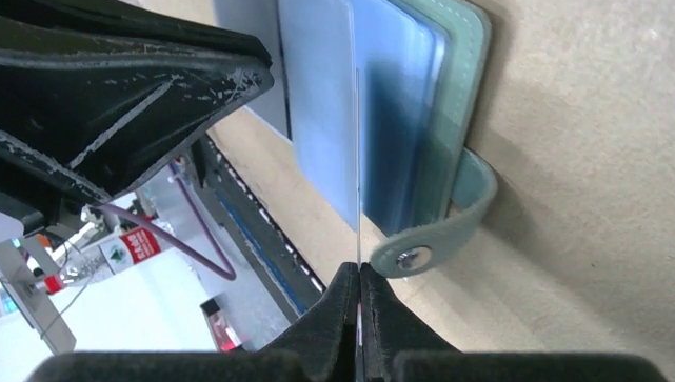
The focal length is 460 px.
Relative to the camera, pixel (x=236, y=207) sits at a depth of 0.412m.
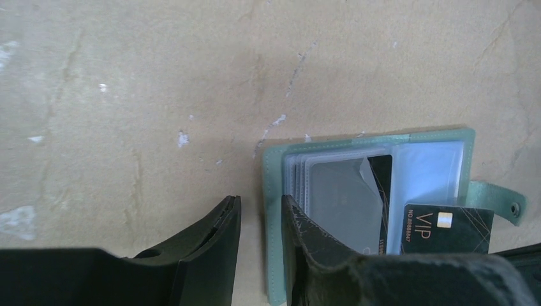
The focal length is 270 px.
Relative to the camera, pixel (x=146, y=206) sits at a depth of 0.145m.
